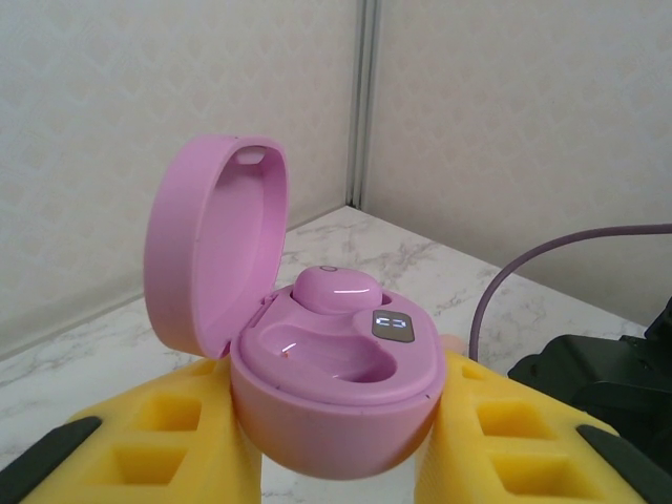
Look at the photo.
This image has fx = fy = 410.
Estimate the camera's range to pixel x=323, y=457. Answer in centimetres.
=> roughly 6.2 cm
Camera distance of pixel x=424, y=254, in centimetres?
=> roughly 76.2 cm
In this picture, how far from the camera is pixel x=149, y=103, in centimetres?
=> roughly 54.1 cm
